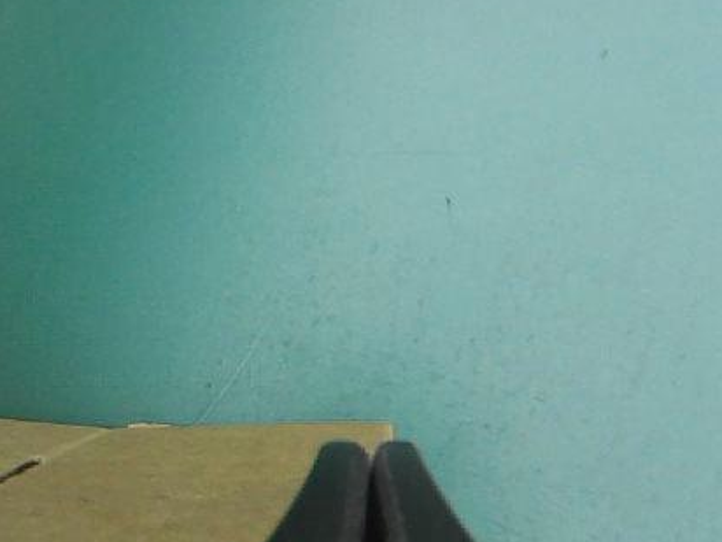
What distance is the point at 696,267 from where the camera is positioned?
0.34 m

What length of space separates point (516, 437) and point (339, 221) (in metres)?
0.11

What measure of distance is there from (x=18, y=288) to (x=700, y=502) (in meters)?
0.27

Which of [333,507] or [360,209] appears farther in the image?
[360,209]

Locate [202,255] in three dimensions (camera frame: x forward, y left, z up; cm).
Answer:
(34.2, 6.3, 0.6)

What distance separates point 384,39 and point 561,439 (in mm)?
175

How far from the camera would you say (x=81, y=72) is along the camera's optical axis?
35.6 centimetres

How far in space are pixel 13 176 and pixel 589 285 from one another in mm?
233

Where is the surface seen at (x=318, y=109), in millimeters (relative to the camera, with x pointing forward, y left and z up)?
(353, 17, 66)

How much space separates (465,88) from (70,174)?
163 mm

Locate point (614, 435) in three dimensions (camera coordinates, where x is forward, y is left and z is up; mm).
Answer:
(328, -96, -62)

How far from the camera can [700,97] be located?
35.3 cm

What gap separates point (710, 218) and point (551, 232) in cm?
6.3

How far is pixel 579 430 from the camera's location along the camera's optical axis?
0.33 m

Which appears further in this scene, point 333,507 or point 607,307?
point 607,307

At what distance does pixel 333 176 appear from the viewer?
1.140 ft

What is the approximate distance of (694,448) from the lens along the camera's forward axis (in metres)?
0.33

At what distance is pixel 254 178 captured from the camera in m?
0.35

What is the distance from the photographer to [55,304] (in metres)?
0.34

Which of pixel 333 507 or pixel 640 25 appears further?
pixel 640 25

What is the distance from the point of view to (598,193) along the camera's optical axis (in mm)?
345
